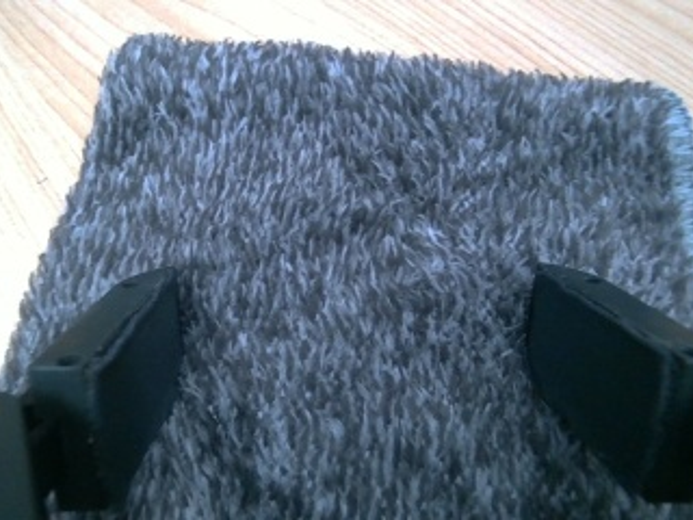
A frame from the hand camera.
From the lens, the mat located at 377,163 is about 11.0 centimetres away.
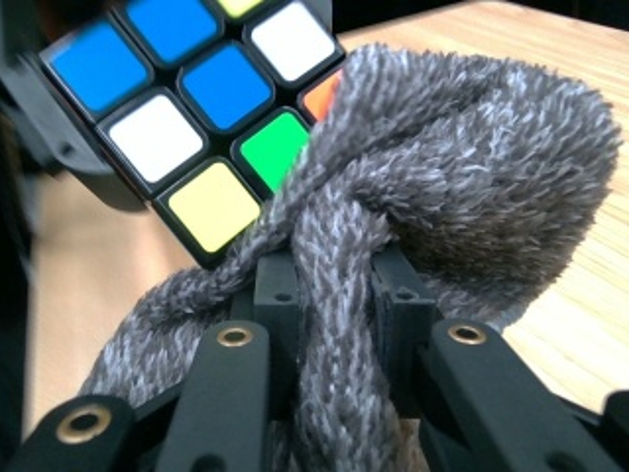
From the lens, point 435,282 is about 9.8 centimetres away.
